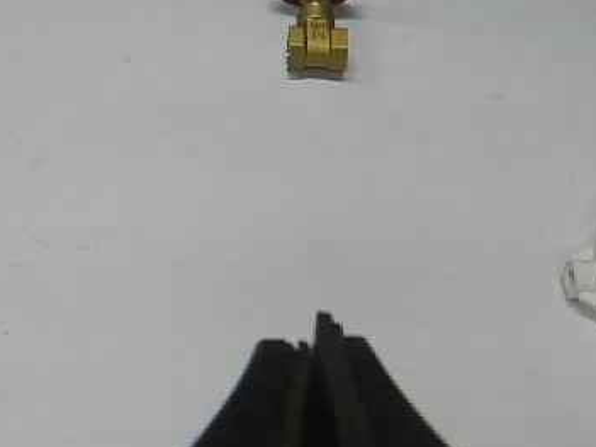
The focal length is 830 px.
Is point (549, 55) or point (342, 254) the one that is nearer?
point (342, 254)

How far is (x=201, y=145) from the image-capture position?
436 mm

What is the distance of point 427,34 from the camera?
0.509 m

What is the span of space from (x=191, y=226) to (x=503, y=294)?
15.2 centimetres

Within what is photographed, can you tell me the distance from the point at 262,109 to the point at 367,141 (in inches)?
2.39

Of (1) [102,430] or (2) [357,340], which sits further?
(1) [102,430]

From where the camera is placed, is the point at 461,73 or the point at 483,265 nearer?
the point at 483,265

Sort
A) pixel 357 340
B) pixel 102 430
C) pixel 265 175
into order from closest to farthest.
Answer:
pixel 357 340, pixel 102 430, pixel 265 175

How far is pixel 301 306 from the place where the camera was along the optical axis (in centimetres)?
37.8

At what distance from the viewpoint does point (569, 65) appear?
50.0 centimetres

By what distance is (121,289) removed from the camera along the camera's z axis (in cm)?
37.6

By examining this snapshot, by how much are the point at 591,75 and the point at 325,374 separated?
17.08 inches

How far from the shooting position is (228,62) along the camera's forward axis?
0.480 metres

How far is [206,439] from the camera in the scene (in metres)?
0.093

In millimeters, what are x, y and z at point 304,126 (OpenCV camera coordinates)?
(4, -53, 452)

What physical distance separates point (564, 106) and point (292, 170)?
168 millimetres

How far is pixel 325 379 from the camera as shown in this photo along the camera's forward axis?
0.112 m

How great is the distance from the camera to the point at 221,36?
493mm

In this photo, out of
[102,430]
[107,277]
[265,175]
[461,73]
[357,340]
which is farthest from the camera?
[461,73]

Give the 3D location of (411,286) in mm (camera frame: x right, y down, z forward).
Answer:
(53, 29, 390)

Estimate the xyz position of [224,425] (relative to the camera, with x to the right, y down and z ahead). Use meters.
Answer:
(-0.008, 0.023, 0.096)

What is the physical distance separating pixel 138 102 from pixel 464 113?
0.596 ft

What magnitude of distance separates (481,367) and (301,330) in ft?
0.264
